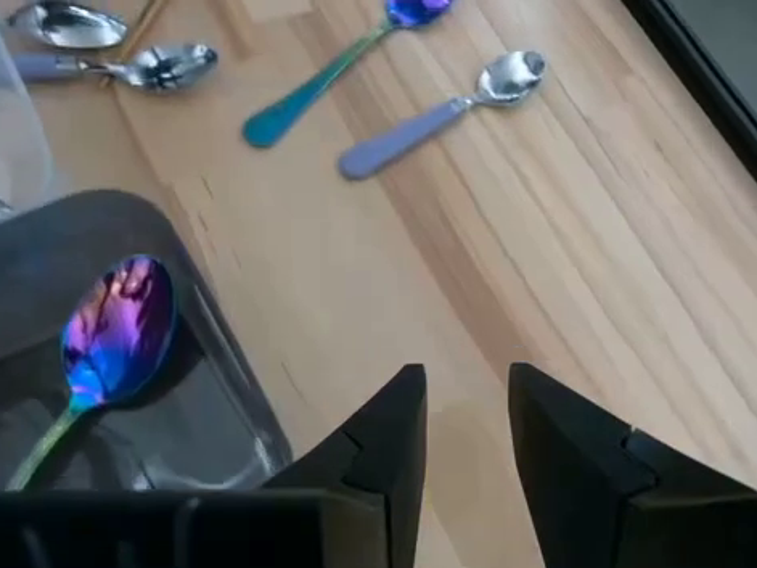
Compared with the jaws, is the dark tray @ x=2, y=282 on the left or the right?
Answer:
left
How far does the hand have to reach forward to get level with the iridescent spoon @ x=274, y=127? Give it in inches. Just the number.
Answer:
8.9
Would you say the end effector should go up or down, in its camera view, to point directly at the iridescent spoon @ x=274, y=127?
Answer:
up
For the fingers to point straight at the silver spoon @ x=513, y=74, how much horizontal and vertical travel is needed? Give it in inches. Just the number. Positive means right and down.
Answer:
[1.9, -2.8]
how much left or right till im lined up with the iridescent spoon @ x=274, y=127
Give it in inches. Just the number. Count right as positive.
Answer:
-3.9
Along the approach axis, how far is the dark tray @ x=2, y=282 ahead of the jaws? Give it in inches. Just the number.
Answer:
3.7
What is the remaining forward travel for the fingers to reach the silver spoon @ x=513, y=74? Give it in inches. Just the number.
Answer:
11.1
